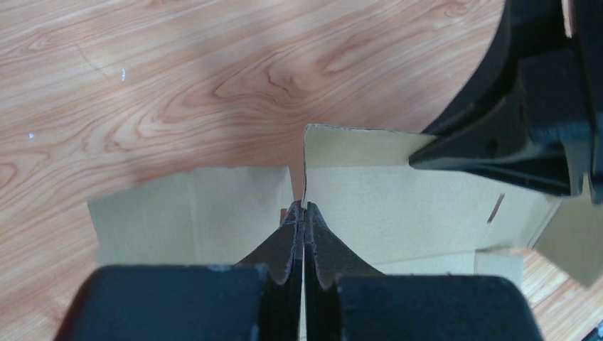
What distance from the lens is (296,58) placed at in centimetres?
22.8

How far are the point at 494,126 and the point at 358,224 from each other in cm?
12.1

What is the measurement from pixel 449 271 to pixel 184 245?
8.33 inches

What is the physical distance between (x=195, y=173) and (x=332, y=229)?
0.331ft

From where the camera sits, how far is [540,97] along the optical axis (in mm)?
76

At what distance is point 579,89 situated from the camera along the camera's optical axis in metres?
0.072

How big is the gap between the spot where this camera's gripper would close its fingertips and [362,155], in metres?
0.059

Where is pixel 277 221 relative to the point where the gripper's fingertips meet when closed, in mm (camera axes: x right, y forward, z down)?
(-20, 76, 17)

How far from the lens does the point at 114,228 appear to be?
0.642 ft

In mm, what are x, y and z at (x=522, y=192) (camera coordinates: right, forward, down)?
(174, 246, 15)

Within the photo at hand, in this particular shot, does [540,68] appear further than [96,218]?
No

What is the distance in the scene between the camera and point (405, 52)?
0.830 feet

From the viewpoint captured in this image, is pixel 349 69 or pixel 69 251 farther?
pixel 349 69

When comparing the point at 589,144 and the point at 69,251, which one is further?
the point at 69,251

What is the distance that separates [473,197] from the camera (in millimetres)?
234

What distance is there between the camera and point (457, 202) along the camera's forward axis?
0.231m

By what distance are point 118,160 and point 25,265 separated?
0.081 m

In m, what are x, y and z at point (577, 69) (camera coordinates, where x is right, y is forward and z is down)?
(0.064, 0.072, -0.025)

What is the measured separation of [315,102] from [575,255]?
0.255 metres

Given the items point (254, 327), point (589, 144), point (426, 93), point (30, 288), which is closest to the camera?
point (254, 327)

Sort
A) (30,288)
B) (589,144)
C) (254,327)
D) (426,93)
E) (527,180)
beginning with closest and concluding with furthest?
(254,327) → (589,144) → (527,180) → (30,288) → (426,93)

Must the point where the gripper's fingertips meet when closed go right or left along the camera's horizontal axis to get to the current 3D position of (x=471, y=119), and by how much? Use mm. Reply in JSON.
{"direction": "right", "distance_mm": 73}

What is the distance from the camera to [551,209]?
26.4cm

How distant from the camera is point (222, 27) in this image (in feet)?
0.697

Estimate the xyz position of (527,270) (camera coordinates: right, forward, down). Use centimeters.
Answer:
(21.4, 29.5, 9.4)

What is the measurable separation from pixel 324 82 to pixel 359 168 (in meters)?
0.079

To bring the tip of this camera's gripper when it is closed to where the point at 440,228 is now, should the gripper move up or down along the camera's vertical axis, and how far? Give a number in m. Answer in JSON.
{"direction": "down", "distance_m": 0.025}
